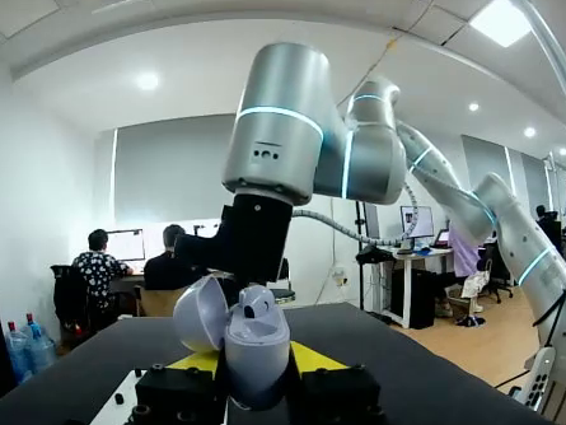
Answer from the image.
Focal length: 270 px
Which has the larger distance to the camera, the spot at (271,373) or the spot at (408,224)?
Answer:
the spot at (408,224)
Which has the larger distance to the camera, the spot at (43,307) or the spot at (52,188)?
Answer:
the spot at (52,188)
how far away is the spot at (52,178) from the spot at (41,138)
Answer:
about 0.45 meters
Looking at this photo, what's the depth of the spot at (246,41)?
Answer:
about 1.80 meters
Give the depth of the spot at (52,178) relative to the camera.
Answer:
about 1.93 meters
